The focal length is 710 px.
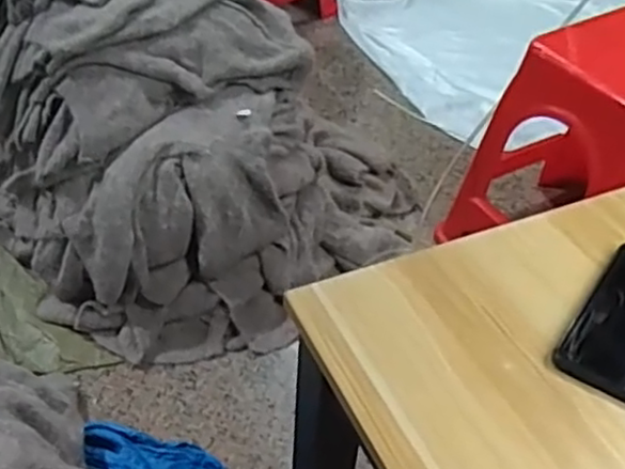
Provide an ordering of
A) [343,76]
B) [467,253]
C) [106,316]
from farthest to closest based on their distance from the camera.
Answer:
[343,76]
[106,316]
[467,253]

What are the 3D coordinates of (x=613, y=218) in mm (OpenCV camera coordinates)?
(258, -11, 689)

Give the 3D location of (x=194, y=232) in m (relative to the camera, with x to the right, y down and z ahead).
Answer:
(-0.230, -0.004, 1.344)

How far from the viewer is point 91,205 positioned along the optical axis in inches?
50.74

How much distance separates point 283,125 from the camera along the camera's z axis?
1.484 meters

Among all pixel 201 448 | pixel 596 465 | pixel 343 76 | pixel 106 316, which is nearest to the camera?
pixel 596 465

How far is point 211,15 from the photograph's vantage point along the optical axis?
143.0 cm

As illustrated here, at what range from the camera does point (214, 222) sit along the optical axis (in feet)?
4.426

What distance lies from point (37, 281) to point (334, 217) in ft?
2.188

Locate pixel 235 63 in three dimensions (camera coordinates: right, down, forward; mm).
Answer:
(-161, -338, 1434)

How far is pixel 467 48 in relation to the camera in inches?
86.27

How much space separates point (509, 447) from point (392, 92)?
5.340 feet

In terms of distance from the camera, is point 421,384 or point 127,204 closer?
point 421,384

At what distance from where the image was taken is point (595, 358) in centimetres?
57.7

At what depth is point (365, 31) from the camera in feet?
7.350

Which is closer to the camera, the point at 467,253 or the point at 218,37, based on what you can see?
the point at 467,253

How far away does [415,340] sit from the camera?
1.895 feet

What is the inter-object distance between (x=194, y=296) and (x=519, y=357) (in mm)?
895

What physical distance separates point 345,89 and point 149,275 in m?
0.957

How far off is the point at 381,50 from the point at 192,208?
1.064 metres

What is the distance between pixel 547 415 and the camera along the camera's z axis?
1.777 feet

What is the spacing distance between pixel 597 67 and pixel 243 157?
61.8 centimetres
